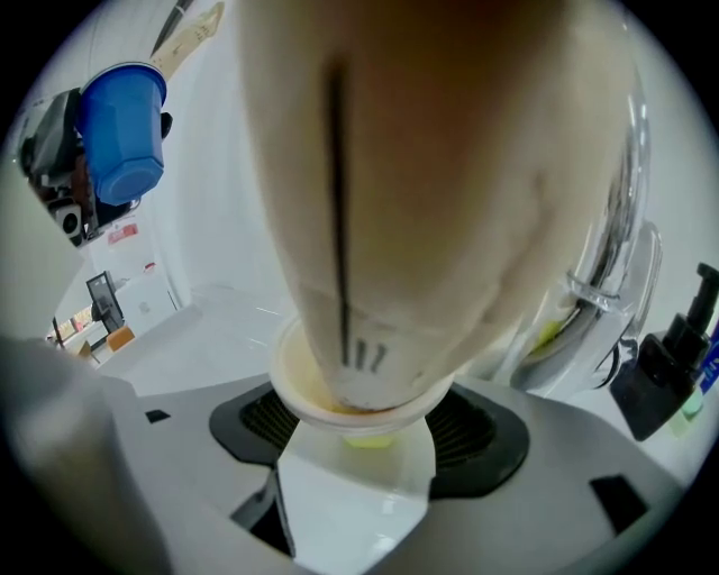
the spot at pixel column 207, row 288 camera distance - 0.300 metres
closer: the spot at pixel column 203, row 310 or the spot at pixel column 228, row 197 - the spot at pixel column 228, row 197
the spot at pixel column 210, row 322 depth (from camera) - 0.255 metres
